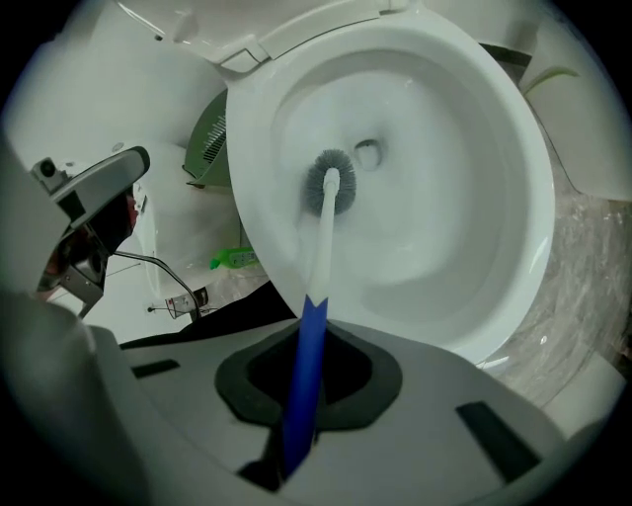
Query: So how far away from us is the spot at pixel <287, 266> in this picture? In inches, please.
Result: 5.5
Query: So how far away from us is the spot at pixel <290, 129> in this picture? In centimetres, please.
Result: 22.6
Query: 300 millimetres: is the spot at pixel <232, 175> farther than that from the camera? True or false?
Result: false
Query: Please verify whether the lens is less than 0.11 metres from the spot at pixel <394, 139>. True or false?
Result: false
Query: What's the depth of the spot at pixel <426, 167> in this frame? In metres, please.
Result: 0.207
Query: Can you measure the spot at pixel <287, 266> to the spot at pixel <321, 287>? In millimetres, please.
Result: 47
